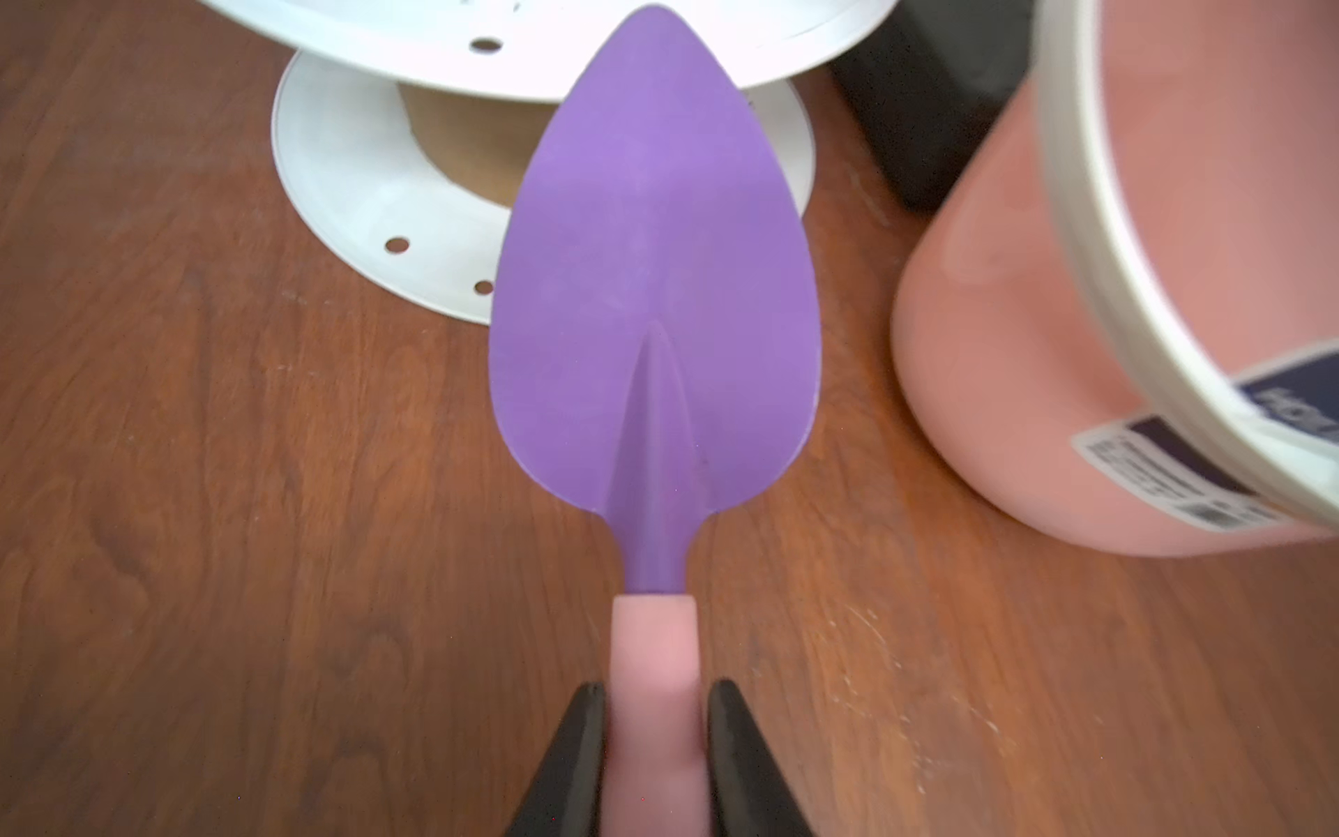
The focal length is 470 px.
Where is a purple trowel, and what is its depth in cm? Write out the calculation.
Location: (653, 341)
Opposite edges: (497, 420), (812, 420)
Size in the image = 812 - 497 = 315 px
Real size ≈ 7.4 cm
Distance from the camera = focal length × real size / size in the image = 470 × 7.4 / 315 = 11.0 cm
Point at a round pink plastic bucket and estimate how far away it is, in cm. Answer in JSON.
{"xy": [1118, 309], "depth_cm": 10.3}
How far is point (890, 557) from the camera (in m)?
0.192
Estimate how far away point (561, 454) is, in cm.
10.6
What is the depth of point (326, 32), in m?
0.127
